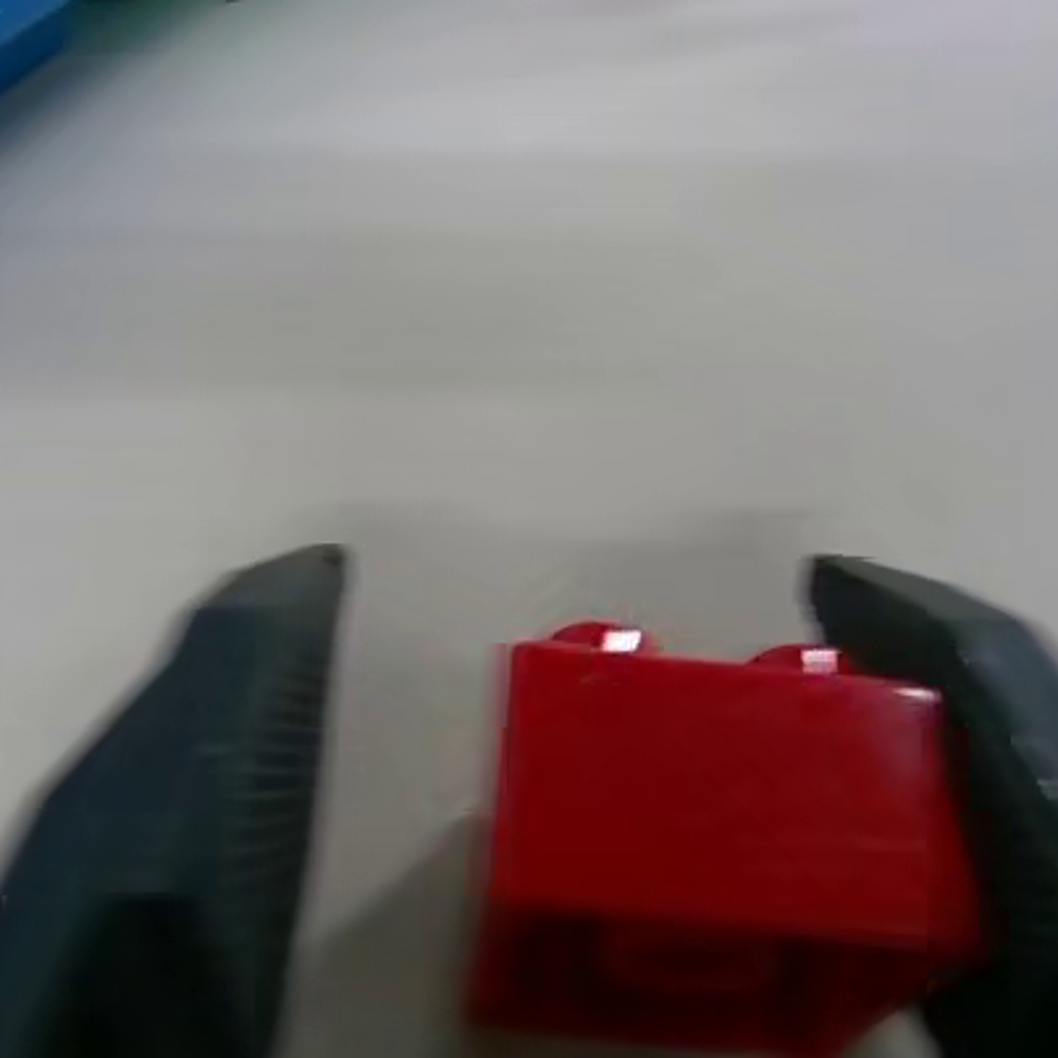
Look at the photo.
1. Width of the red block seen at (731,857) please. Report lengths in inches. Tell me briefly.
1.3 inches, roughly.
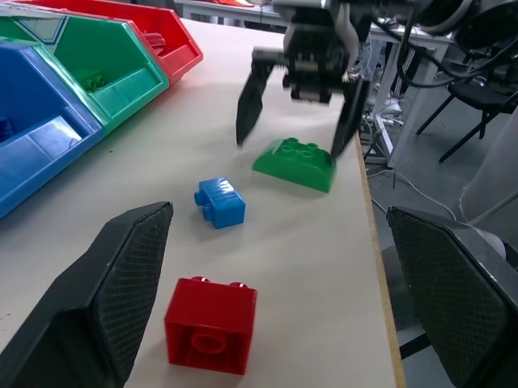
2. Width of the green block seen at (304,165) please. Report lengths in inches. Tell me briefly.
1.2 inches, roughly.
